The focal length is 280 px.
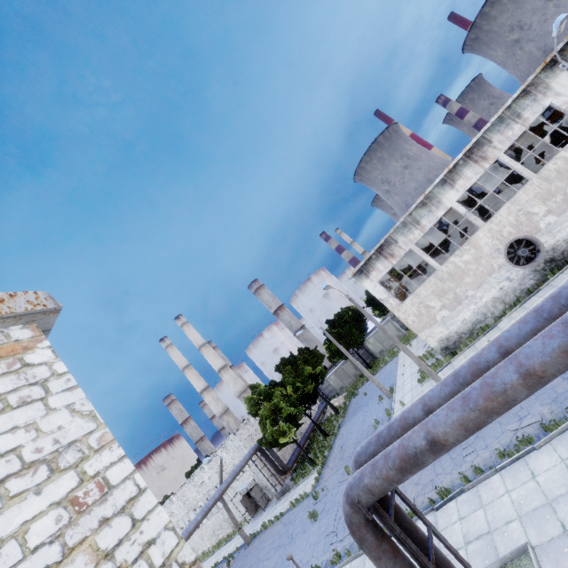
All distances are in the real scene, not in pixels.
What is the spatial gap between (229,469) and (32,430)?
35788 mm

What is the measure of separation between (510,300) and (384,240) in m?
9.67

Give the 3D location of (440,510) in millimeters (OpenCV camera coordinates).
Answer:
(6171, 8933, 11188)

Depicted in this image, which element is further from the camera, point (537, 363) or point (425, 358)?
point (425, 358)

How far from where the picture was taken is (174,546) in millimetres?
3414

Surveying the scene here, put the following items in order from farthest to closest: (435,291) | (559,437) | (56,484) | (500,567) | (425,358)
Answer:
(425,358), (435,291), (559,437), (500,567), (56,484)

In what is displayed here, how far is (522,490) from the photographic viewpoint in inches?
361

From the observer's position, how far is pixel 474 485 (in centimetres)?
1077

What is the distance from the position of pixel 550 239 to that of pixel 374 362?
2759 centimetres

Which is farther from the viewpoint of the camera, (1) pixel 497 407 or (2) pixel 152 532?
(1) pixel 497 407

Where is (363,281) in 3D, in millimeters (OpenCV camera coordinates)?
(6752, -189, 24141)

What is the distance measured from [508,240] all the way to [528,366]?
20189 mm

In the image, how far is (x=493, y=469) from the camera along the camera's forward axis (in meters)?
10.5

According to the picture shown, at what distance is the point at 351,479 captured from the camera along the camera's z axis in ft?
19.2

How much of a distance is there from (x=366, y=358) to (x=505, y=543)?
40119mm

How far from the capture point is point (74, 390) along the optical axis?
13.2 ft

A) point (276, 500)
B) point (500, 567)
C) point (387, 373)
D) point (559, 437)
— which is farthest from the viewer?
point (387, 373)

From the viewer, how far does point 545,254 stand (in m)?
19.2

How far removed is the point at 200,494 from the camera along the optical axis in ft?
115

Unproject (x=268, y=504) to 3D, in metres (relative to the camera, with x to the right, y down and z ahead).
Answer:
(-1.68, 23.89, 30.77)

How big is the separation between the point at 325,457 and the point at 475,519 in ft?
64.1

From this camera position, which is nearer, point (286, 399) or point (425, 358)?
point (425, 358)

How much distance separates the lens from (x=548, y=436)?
9.74 meters
